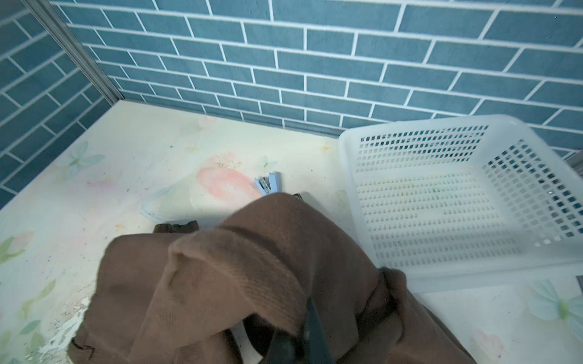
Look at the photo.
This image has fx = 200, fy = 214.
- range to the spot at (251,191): 451 mm
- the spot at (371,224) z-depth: 397 mm
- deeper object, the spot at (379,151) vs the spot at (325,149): the spot at (325,149)
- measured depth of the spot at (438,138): 386 mm
